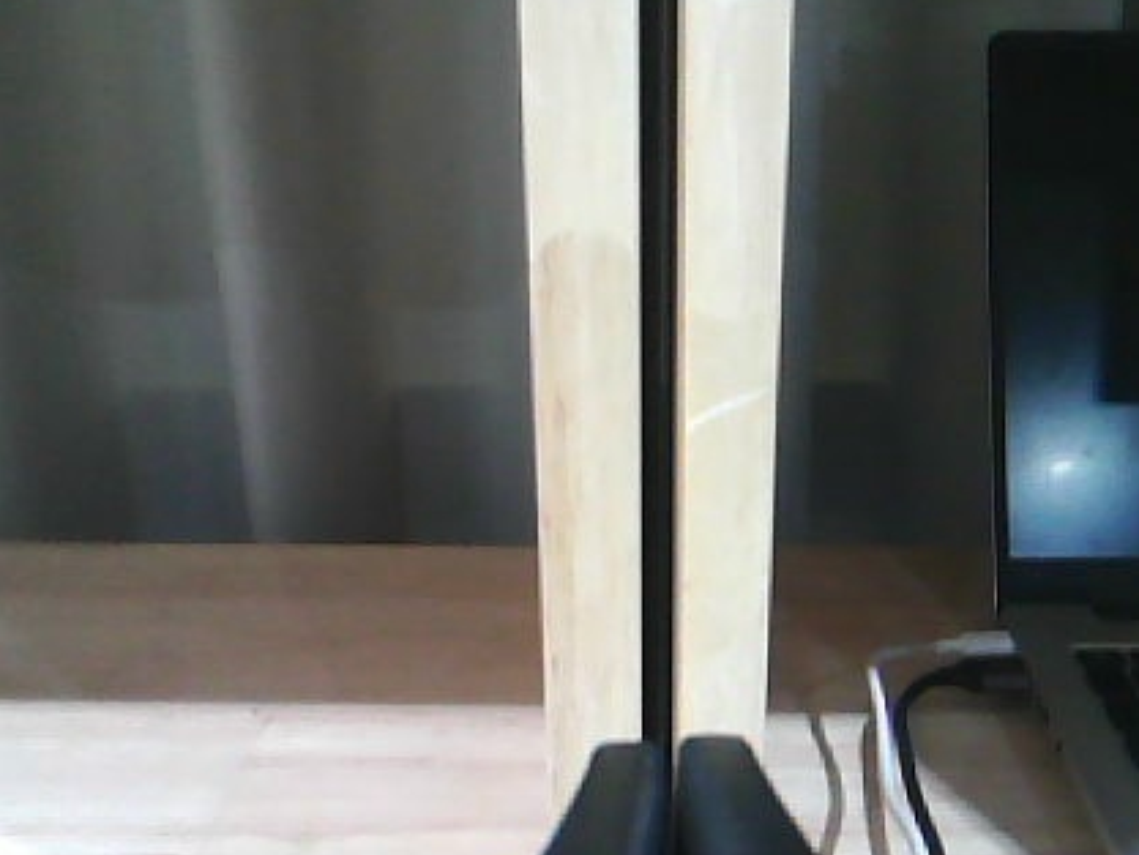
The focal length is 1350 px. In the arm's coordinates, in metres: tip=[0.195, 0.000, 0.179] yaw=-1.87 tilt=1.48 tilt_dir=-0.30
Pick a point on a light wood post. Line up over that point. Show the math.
Light wood post: at (727, 310)
Spot straight below the gripper: (661, 841)
Gap right in the picture: about 0.010 m
Gap up in the picture: about 0.086 m
Picture right, in the arm's axes = (cos(yaw), sin(yaw)) = (cos(-1.87), sin(-1.87)) = (-0.295, -0.956)
Picture up, in the arm's axes = (-sin(yaw), cos(yaw)) = (0.956, -0.295)
Move = gap right * picture right + gap up * picture up = 0.010 * (-0.295, -0.956) + 0.086 * (0.956, -0.295) = (0.079, -0.035) m
New position = tip + move = (0.195, 0.000) + (0.079, -0.035) = (0.274, -0.035) m
Distance to move = sqrt(0.079^2 + (-0.035)^2) = 0.086 m
Lined up before moving (within 0.02 m)? 0.086 >= 0.02, so no
